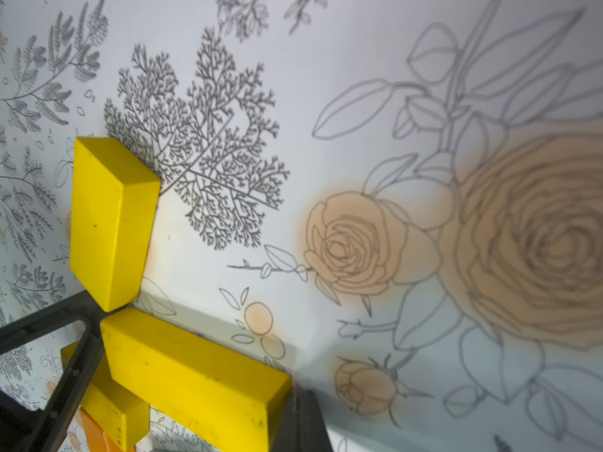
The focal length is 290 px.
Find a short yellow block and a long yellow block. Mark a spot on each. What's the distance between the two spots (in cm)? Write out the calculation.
Short yellow block: pixel (116, 188), depth ≈ 9.9 cm
Long yellow block: pixel (221, 394), depth ≈ 9.6 cm
Gap across the image ≈ 7.4 cm
Depth gap = 9.9 - 9.6 = 0.3 cm
Total distance = √(gap across the image² + depth gap²) = √(7.4² + 0.3²) = 7.4 cm
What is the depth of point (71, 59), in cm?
11.9
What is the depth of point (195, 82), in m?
0.09
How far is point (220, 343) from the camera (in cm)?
11.4
